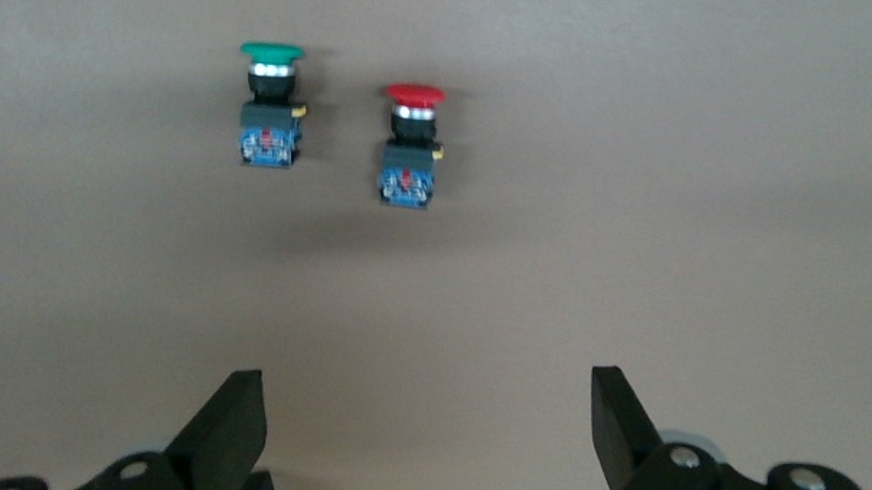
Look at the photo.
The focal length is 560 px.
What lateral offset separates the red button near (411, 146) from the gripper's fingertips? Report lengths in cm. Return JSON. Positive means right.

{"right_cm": -2.2}

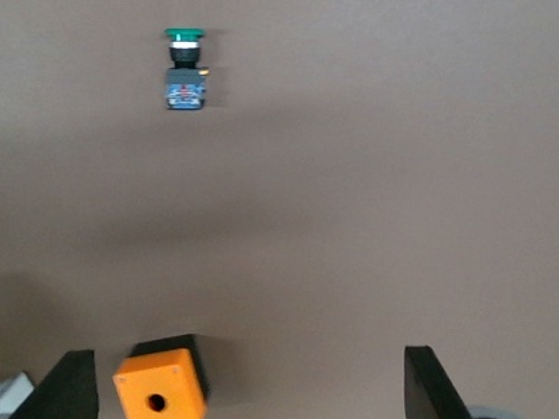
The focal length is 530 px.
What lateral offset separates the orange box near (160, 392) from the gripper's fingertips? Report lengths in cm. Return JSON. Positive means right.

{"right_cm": -11.5}

